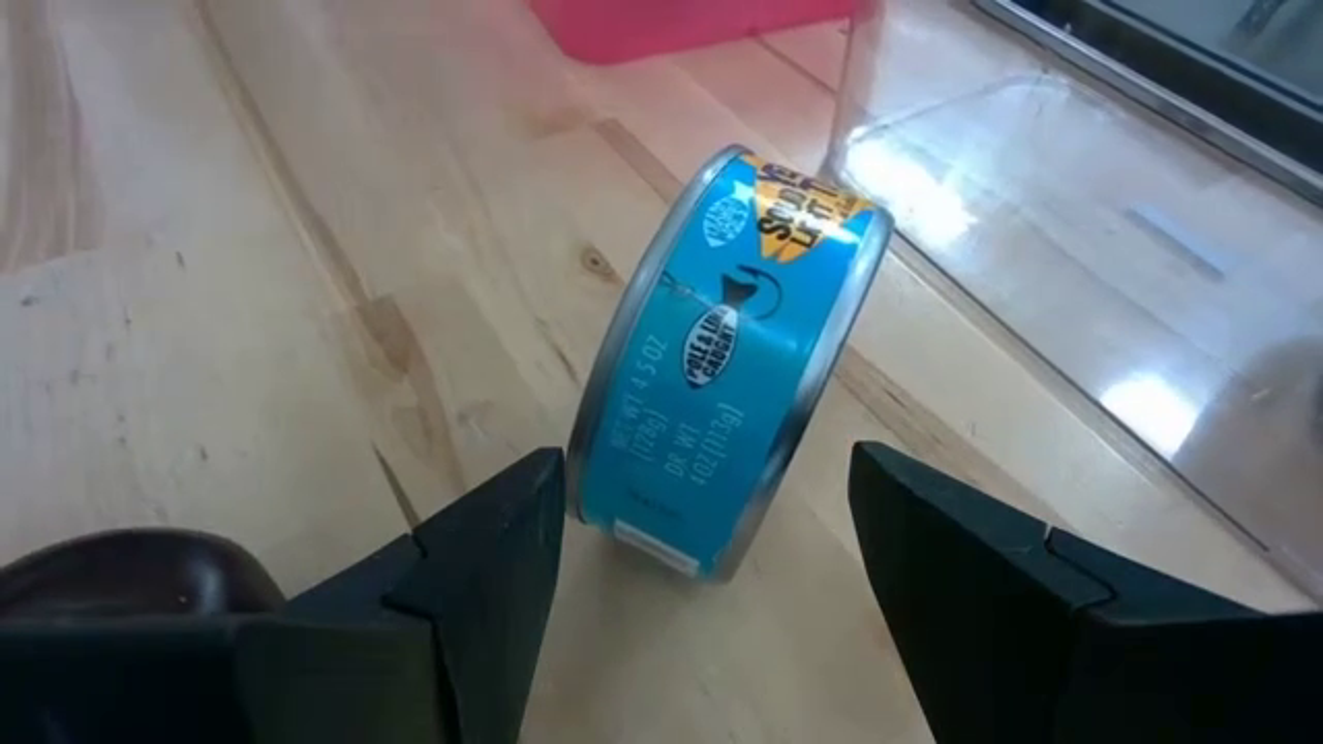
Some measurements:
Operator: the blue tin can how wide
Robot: Looks like 3cm.
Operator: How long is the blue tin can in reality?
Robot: around 7cm
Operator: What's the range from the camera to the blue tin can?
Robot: I'd estimate 10cm.
